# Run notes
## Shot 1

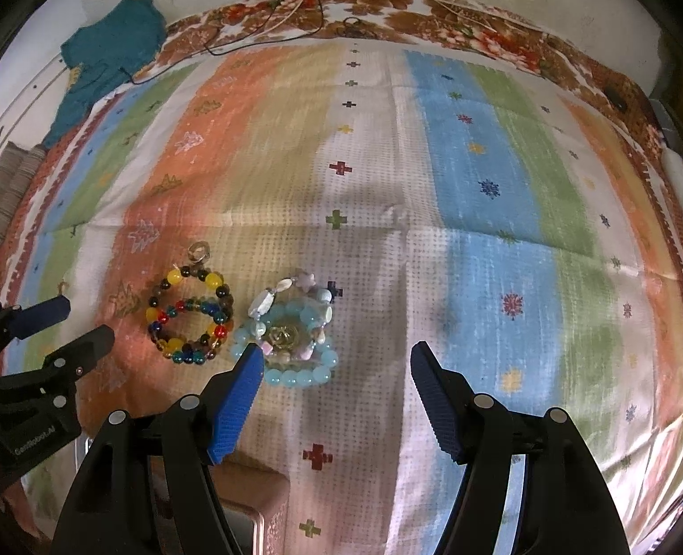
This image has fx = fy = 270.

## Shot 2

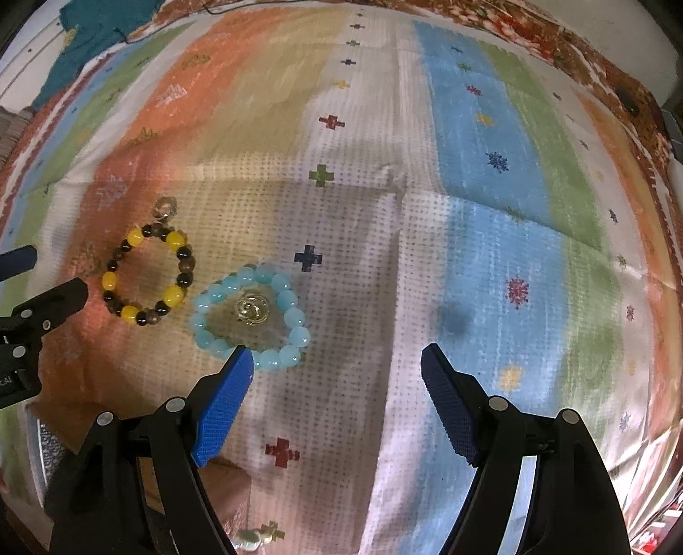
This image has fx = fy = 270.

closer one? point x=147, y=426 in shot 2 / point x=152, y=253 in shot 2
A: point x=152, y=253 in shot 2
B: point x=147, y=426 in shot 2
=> B: point x=147, y=426 in shot 2
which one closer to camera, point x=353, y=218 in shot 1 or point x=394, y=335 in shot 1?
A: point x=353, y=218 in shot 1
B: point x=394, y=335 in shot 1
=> B: point x=394, y=335 in shot 1
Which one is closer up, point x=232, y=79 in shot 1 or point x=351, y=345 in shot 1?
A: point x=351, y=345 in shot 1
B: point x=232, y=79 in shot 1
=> A: point x=351, y=345 in shot 1
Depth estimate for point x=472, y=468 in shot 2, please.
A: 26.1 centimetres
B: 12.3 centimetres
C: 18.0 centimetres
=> B: 12.3 centimetres
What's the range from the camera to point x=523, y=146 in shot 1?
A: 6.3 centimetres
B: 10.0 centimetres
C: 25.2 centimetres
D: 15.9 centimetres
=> C: 25.2 centimetres
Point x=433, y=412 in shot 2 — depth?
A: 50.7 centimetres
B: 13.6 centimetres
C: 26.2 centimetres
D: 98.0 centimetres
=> B: 13.6 centimetres
